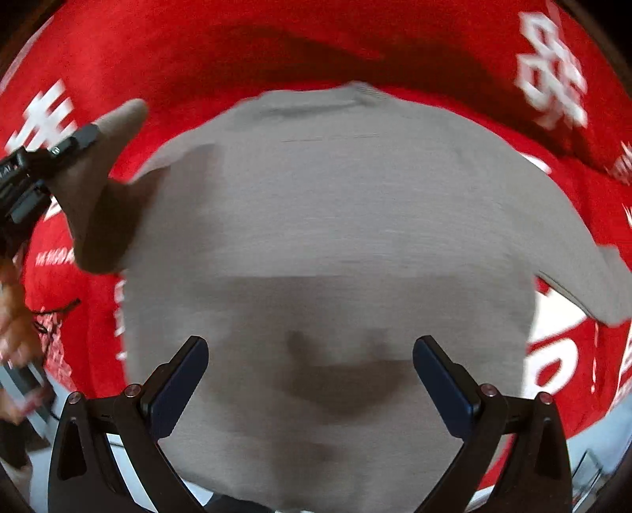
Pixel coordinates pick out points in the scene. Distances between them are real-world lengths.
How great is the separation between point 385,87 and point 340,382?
30.7 cm

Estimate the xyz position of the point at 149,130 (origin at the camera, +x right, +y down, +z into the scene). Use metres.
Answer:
(-0.241, -0.205, 0.259)

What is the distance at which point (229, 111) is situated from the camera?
231mm

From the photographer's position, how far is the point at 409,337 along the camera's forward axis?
6.54 inches

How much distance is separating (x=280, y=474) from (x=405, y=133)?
34.2 cm

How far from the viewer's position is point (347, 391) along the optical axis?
6.49 inches

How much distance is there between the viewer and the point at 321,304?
0.590ft

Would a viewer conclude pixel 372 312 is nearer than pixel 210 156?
Yes

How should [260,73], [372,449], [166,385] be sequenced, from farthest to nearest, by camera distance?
[260,73] → [372,449] → [166,385]

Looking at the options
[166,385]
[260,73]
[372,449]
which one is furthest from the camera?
[260,73]

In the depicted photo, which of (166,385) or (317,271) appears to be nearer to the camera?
(166,385)

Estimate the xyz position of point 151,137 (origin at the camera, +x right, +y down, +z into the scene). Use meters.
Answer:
(-0.240, -0.197, 0.269)

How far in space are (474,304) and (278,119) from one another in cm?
25.8

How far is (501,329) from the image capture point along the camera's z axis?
152 millimetres

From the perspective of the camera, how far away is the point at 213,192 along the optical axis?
0.714 feet

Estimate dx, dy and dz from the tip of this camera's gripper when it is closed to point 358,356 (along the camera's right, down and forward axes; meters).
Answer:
(0.034, 0.029, 0.039)

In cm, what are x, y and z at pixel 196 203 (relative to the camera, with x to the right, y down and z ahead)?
(-11.5, -6.5, 21.9)

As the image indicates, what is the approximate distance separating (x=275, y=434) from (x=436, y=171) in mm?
268

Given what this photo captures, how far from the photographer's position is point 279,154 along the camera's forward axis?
213mm

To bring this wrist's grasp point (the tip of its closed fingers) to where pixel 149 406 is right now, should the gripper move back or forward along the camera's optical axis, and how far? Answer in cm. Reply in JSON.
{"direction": "back", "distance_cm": 7.3}

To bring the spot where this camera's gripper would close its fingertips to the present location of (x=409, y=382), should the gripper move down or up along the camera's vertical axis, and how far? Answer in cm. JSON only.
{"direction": "down", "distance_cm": 5.0}

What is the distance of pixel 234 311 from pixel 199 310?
0.036m

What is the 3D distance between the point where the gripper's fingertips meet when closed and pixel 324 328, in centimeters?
4.9

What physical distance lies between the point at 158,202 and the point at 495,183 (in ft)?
1.174

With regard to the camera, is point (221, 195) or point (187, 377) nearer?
point (187, 377)

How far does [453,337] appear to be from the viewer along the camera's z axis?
0.160 meters

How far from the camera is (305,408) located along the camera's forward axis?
167 millimetres
